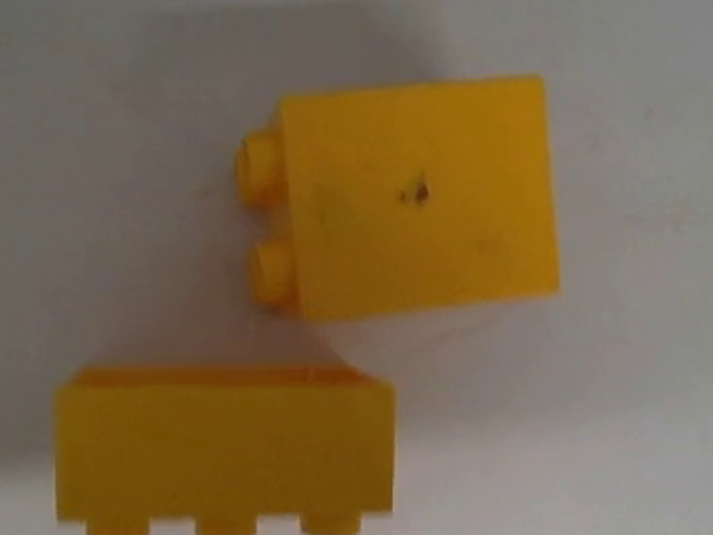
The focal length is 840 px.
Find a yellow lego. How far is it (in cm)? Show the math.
Position in the image: (408, 196)
Edges: (387, 90), (405, 308)
Apparent size = sqrt((405 - 387)^2 + (308 - 90)^2) = 219 px
Real size ≈ 3.0 cm
Distance from the camera = focal length * real size / apparent size = 840 * 3.0 / 219 = 11.5 cm
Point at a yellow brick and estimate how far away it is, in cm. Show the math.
Position in the image: (219, 449)
Edges: (58, 456), (391, 453)
Apparent size = sqrt((391 - 58)^2 + (456 - 453)^2) = 333 px
Real size ≈ 4.7 cm
Distance from the camera = focal length * real size / apparent size = 840 * 4.7 / 333 = 11.9 cm
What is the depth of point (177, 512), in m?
0.117
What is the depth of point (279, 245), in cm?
12.0
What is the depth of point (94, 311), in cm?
14.3
